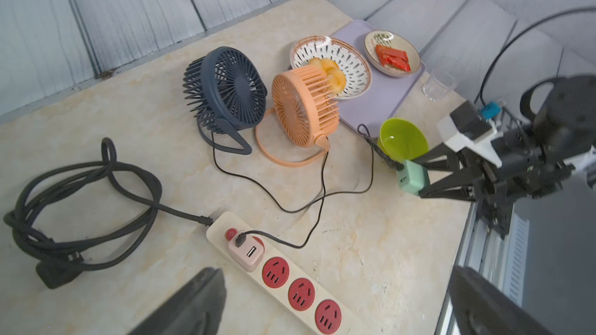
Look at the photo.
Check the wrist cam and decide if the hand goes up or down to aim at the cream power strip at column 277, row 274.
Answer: Down
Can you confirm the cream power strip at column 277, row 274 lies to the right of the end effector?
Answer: No
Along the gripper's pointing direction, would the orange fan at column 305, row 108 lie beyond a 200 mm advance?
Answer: Yes
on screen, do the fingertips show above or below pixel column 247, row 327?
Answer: Above
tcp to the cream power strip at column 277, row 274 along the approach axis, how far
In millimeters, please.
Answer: 151 mm
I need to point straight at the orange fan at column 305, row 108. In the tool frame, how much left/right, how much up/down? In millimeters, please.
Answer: 34 mm left, 44 mm down
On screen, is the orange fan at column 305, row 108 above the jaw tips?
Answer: Yes
